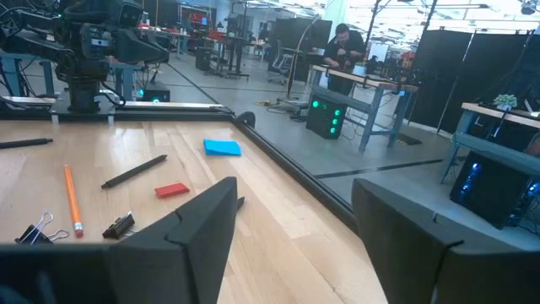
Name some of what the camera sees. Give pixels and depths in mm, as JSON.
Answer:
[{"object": "orange pencil", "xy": [72, 198], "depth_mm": 365}]

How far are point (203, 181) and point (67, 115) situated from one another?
1.257ft

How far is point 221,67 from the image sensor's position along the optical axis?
15.754 ft

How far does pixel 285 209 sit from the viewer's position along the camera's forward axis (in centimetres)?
42.9

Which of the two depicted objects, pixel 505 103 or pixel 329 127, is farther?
pixel 329 127

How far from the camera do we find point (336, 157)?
288.0 centimetres

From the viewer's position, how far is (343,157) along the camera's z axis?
2.888 meters

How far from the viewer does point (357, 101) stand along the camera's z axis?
3.140 metres

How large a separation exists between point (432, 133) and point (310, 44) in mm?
2411

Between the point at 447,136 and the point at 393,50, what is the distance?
1435mm

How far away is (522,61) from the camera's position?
3093 mm

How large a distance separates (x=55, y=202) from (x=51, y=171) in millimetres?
93

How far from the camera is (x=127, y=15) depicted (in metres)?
0.525

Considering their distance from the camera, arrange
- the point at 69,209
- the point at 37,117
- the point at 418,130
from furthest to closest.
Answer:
the point at 418,130 → the point at 37,117 → the point at 69,209

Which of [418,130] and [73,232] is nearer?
[73,232]

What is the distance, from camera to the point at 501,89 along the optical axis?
128.16 inches

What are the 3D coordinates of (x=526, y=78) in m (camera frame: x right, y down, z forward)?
(2.870, -0.809, 3.045)

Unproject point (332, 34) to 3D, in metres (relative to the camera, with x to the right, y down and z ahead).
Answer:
(0.906, -1.680, 3.930)
